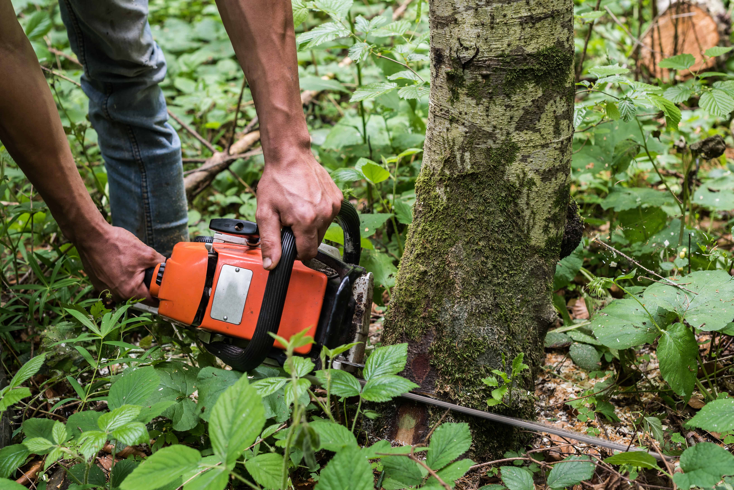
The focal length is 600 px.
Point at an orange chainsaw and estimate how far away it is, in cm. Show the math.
Pixel: (263, 295)
Opposite edges: (146, 284), (371, 297)
Span in the image = sqrt((371 - 146)^2 + (297 - 284)^2) = 225 px
Physical span ≈ 29.0 cm
Distance = focal length * physical span / span in the image = 600 * 29.0 / 225 = 77.3 cm
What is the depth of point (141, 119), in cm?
109.6
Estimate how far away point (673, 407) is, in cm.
77.5
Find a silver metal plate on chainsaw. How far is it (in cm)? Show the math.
Pixel: (230, 294)
Opposite edges: (224, 321), (238, 267)
Span in the image = sqrt((238 - 224)^2 + (321 - 267)^2) = 56 px
Physical span ≈ 7.1 cm
Distance = focal length * physical span / span in the image = 600 * 7.1 / 56 = 76.1 cm
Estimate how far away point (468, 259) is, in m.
0.726
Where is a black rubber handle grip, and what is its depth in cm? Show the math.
Pixel: (265, 315)
Opposite edges: (237, 369), (294, 237)
Span in the image = sqrt((294 - 237)^2 + (369 - 237)^2) = 144 px
Physical span ≈ 17.0 cm
Distance = focal length * physical span / span in the image = 600 * 17.0 / 144 = 70.8 cm
